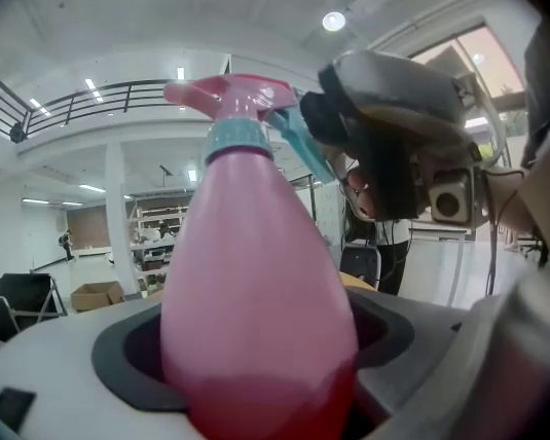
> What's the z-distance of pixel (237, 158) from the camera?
6.4 centimetres
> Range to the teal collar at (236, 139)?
6.5 centimetres
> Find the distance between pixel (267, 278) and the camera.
4.6 centimetres
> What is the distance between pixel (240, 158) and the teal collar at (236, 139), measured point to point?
1.1 centimetres
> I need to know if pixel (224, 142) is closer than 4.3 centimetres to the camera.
No
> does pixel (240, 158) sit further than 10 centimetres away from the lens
No
